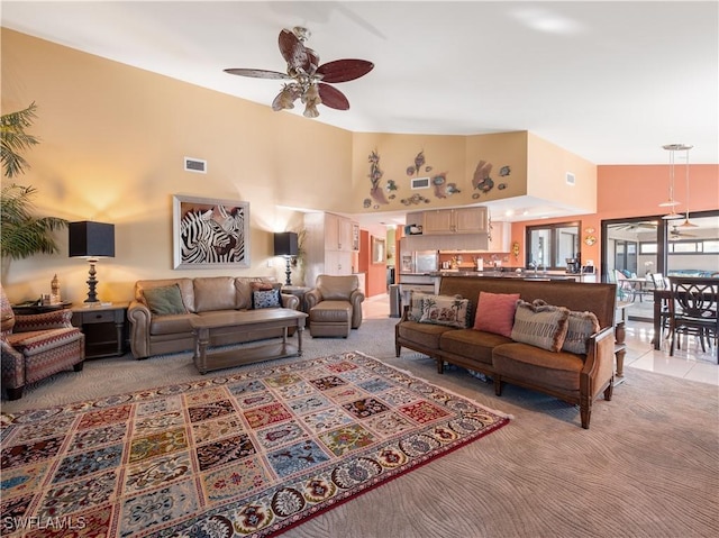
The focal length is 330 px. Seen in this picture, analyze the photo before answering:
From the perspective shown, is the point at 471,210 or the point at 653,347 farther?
the point at 471,210

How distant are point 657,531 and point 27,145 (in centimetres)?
643

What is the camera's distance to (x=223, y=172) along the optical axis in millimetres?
5520

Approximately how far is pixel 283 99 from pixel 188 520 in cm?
342

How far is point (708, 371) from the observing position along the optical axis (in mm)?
3543

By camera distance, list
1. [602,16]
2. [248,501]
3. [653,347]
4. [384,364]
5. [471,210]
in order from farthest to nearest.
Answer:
[471,210] → [653,347] → [384,364] → [602,16] → [248,501]

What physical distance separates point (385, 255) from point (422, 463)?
913 centimetres

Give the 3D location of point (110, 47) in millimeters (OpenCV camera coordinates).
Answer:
(-3134, -2788, 4188)

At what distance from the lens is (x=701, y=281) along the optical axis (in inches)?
159

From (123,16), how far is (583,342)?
5.43 metres

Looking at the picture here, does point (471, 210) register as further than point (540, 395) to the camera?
Yes

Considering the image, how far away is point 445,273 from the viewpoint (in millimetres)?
6629

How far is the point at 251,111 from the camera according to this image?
5.74 meters

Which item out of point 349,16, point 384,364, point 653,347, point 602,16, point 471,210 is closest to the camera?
point 602,16

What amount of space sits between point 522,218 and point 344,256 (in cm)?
428

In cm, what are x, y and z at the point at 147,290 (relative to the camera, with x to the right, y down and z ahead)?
(-281, 28, 441)

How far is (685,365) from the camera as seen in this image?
3.75 m

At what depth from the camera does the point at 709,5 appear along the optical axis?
2279 mm

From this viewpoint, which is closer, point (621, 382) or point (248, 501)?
point (248, 501)

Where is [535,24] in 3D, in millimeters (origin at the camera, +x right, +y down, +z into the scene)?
(1469, -2046, 2777)

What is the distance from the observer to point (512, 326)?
10.3ft

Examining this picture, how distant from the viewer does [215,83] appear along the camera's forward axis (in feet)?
16.8

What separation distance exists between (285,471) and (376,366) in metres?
1.89
